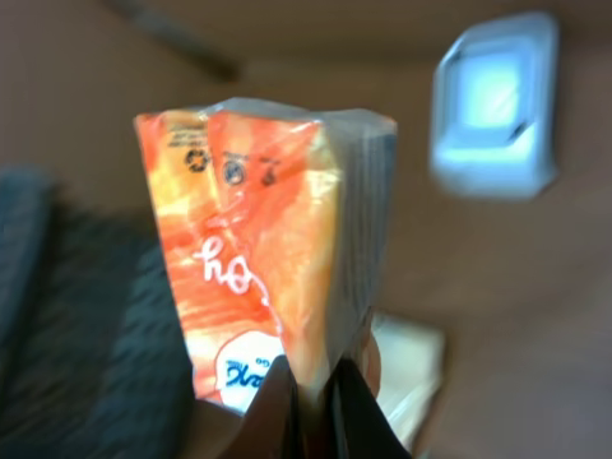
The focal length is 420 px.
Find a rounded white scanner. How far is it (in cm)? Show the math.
Location: (496, 74)
Opposite edges: (434, 103), (553, 105)
Size in pixels = sqrt((553 - 434)^2 + (105 - 103)^2) = 119 px
Physical size ≈ 9.7 cm
Depth = focal length * physical size / size in pixels = 420 * 9.7 / 119 = 34.2 cm
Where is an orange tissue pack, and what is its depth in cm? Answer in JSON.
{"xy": [269, 172], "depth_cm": 7.4}
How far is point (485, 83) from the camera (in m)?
0.35
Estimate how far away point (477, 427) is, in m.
0.36
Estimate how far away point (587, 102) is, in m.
0.37
